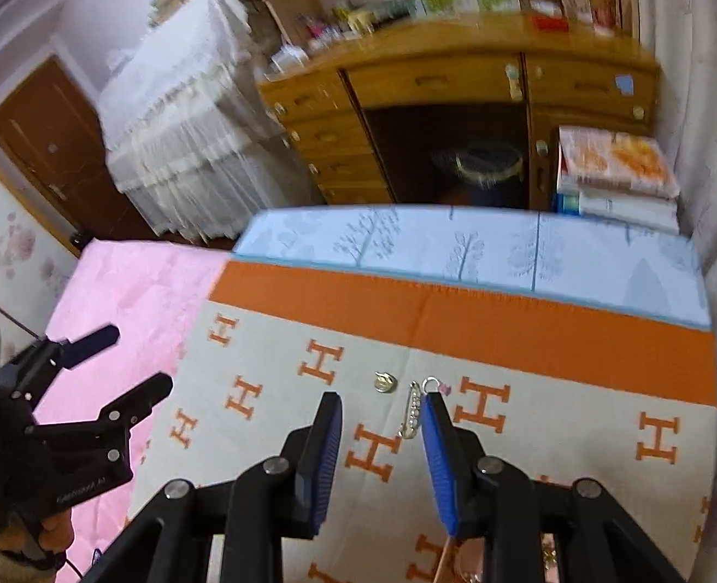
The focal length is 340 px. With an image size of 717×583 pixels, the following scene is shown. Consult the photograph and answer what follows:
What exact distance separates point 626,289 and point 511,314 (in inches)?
5.22

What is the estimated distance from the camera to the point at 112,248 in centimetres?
119.1

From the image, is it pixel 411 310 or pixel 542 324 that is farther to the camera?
pixel 411 310

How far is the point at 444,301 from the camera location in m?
0.336

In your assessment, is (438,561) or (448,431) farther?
(438,561)

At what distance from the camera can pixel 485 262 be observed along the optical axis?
34.5 centimetres

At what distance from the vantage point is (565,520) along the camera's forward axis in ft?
0.181

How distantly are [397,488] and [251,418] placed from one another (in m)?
0.181

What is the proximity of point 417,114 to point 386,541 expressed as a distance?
118.0 centimetres

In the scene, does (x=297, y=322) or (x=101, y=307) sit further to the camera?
(x=101, y=307)

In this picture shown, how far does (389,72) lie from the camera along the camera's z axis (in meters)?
0.771

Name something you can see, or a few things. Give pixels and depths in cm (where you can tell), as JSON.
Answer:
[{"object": "pink cover", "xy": [134, 309], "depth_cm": 83.6}, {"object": "silver chain", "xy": [415, 414]}]

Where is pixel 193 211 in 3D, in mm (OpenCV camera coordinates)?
(-894, -438, 1617)

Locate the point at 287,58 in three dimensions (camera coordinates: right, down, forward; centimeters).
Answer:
(-25.3, -79.5, 92.3)

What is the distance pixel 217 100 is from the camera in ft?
3.236

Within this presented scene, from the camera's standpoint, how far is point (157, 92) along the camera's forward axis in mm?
1134

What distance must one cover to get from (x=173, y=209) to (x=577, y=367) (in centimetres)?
195.9

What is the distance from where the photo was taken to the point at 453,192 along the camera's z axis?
119.8 centimetres
